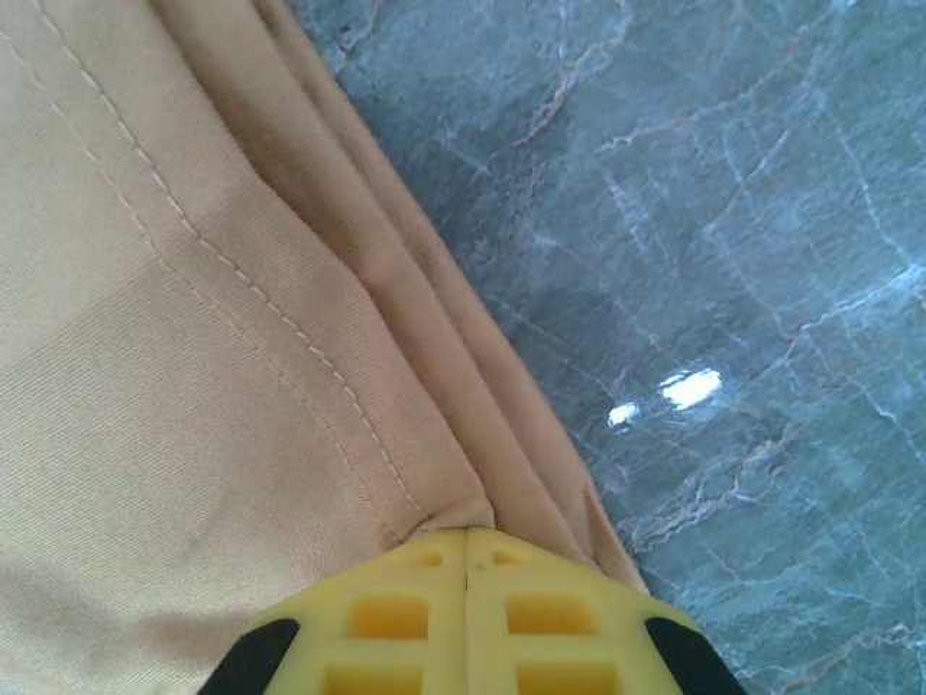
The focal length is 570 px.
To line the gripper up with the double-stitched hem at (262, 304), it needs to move 28 millimeters left.
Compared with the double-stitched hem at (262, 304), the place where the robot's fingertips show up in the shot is lower.
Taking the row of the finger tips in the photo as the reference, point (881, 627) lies below it.
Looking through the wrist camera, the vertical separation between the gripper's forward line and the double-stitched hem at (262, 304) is 44 millimeters up.
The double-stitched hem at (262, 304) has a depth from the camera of 75 millimeters.
